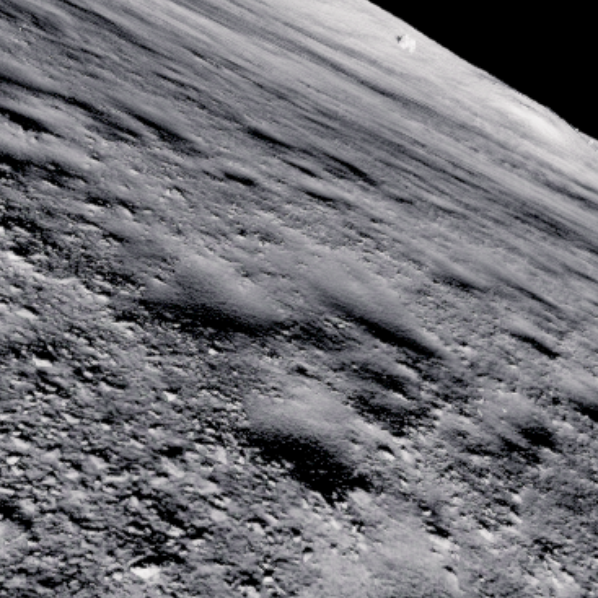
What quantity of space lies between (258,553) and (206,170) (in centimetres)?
453

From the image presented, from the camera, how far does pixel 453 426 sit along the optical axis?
150 inches

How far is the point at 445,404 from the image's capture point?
399 centimetres

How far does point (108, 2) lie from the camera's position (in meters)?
13.6

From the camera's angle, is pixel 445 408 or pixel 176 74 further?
pixel 176 74

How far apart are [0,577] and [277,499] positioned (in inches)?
44.3

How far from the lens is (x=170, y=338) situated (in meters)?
3.16

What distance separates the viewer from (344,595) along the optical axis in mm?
2312

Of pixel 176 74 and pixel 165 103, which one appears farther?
pixel 176 74

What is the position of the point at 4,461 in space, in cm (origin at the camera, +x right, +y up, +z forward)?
(-110, -59, 211)

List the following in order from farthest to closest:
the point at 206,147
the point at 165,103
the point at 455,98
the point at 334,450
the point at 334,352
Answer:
the point at 455,98
the point at 165,103
the point at 206,147
the point at 334,352
the point at 334,450

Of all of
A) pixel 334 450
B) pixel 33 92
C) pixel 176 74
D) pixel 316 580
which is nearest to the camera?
pixel 316 580

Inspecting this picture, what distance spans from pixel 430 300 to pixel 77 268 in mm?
3673

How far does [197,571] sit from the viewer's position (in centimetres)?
211

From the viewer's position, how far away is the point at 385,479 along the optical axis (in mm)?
3006

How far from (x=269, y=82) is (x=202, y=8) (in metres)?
15.9

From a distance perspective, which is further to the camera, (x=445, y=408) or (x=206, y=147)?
(x=206, y=147)

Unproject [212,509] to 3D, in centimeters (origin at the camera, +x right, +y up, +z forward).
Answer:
(-36, -86, 236)

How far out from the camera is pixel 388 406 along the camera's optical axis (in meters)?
3.63

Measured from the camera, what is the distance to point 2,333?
2.61 metres

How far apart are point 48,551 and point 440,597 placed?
168 cm

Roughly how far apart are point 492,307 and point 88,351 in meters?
5.03

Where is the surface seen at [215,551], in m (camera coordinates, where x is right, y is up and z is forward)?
(-0.32, -0.97, 2.21)
